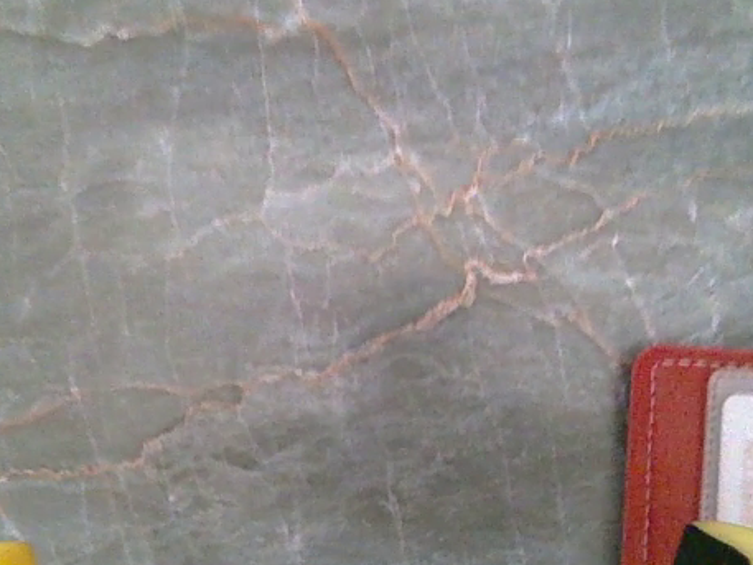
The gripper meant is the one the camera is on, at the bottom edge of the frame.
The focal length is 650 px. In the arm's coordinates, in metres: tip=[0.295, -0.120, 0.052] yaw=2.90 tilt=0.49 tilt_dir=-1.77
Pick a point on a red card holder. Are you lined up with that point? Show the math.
Red card holder: at (671, 374)
Where the gripper would land: (362, 492)
Gap right in the picture ~ 0.063 m
Gap up in the picture ~ 0.024 m
Picture right, in the arm's axes = (cos(yaw), sin(yaw)) = (cos(2.90), sin(2.90)) = (-0.971, 0.239)
Picture up, in the arm's axes = (-sin(yaw), cos(yaw)) = (-0.239, -0.971)
Move = gap right * picture right + gap up * picture up = 0.063 * (-0.971, 0.239) + 0.024 * (-0.239, -0.971) = (-0.067, -0.008) m
New position = tip + move = (0.295, -0.120) + (-0.067, -0.008) = (0.228, -0.128) m
Distance to move = sqrt((-0.067)**2 + (-0.008)**2) = 0.067 m
Lined up (within 0.02 m)? 0.067 >= 0.02, so no
